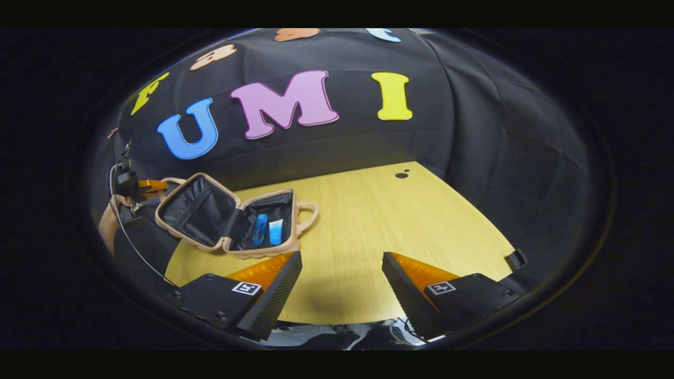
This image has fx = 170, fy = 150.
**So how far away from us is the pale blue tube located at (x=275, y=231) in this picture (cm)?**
~47.9cm

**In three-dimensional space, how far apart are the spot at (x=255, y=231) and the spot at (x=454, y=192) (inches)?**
~28.8in

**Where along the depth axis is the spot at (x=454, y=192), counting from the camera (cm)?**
~53.7cm

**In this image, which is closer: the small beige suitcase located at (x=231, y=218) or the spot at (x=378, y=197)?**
the small beige suitcase located at (x=231, y=218)

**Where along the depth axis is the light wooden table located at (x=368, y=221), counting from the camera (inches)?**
~19.9in

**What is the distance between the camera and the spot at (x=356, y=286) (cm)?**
~32.3cm

